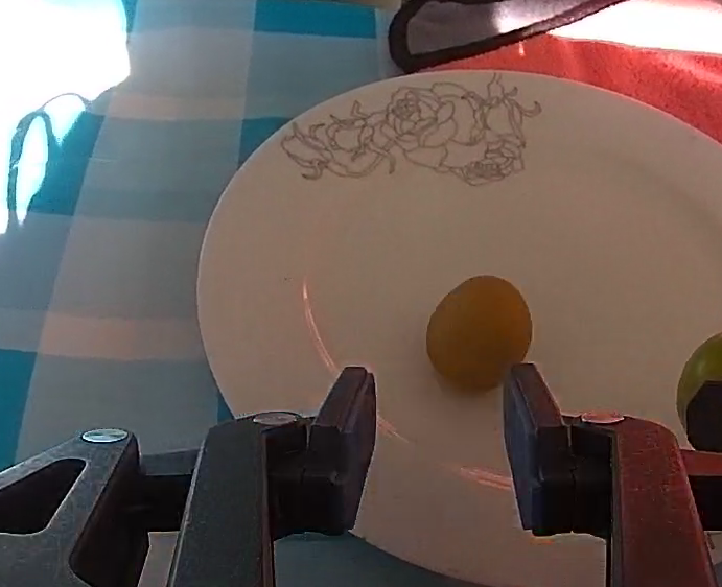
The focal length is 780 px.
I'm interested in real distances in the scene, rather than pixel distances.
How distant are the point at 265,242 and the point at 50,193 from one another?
8.9 centimetres

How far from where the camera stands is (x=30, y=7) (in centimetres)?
32.8

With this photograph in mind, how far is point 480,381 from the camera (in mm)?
211

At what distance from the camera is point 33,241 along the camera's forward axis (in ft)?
0.817

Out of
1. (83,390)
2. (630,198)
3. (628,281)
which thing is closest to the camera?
(83,390)

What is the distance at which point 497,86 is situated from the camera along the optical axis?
0.291 m

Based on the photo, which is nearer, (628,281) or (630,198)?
(628,281)

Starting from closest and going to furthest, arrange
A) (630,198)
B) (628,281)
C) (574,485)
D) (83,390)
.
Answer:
(574,485)
(83,390)
(628,281)
(630,198)

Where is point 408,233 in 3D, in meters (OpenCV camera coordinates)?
(0.015, -0.019, 0.251)

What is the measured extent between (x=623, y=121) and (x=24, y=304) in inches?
8.86

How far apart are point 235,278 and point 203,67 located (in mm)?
131

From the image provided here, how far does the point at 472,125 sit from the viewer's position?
0.281m

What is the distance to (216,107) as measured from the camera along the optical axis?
0.301 metres

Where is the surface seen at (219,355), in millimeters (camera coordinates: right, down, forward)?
(-38, 17, 206)

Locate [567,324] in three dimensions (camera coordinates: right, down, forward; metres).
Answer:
(0.062, 0.010, 0.231)

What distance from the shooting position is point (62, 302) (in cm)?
23.4

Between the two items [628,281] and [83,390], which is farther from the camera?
[628,281]

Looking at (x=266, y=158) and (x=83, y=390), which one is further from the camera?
(x=266, y=158)

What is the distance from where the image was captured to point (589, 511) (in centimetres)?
10.0

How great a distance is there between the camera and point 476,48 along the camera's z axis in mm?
308

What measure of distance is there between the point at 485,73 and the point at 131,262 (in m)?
0.153

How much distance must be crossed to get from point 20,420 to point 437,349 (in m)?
0.119

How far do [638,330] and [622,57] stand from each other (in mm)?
132
